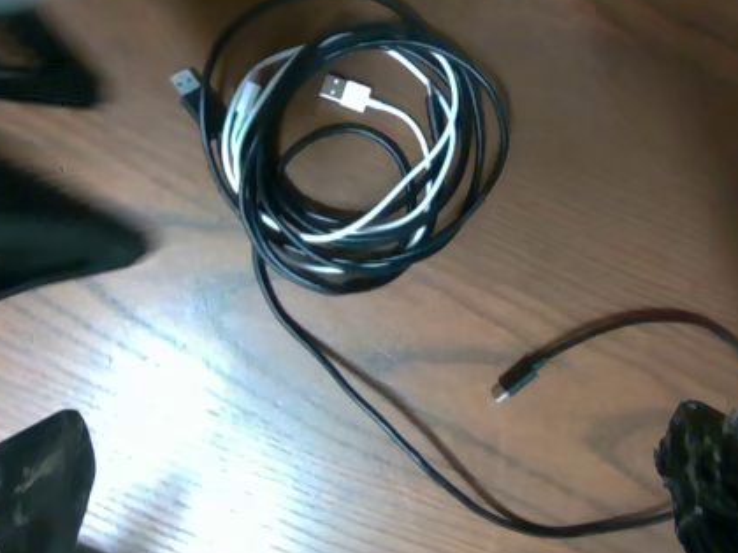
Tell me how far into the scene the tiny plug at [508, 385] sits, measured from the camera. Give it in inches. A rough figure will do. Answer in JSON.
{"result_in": 13}
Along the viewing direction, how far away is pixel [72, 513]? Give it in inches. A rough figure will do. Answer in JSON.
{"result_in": 4}
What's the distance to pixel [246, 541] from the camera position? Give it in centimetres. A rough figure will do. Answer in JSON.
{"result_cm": 33}
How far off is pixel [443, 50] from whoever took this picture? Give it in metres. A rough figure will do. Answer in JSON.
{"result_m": 0.30}
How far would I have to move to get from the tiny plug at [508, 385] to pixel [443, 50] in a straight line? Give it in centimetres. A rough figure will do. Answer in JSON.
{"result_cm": 19}
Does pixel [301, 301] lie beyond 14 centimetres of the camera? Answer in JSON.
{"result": true}
